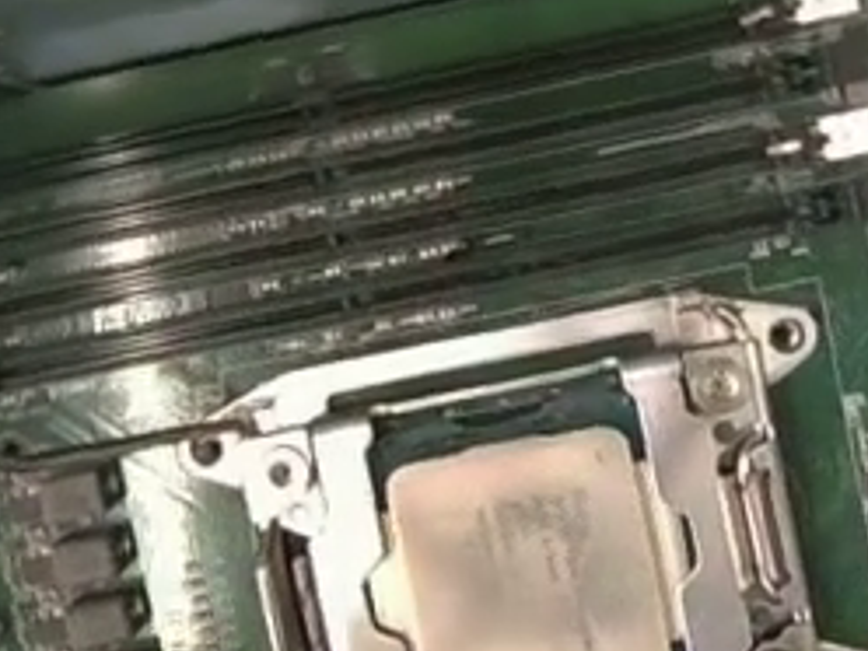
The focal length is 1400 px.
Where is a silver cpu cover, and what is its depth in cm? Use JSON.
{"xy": [582, 568], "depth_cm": 21.3}
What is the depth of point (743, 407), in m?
0.21
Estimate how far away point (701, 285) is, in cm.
22.0
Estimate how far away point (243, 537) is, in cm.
22.4
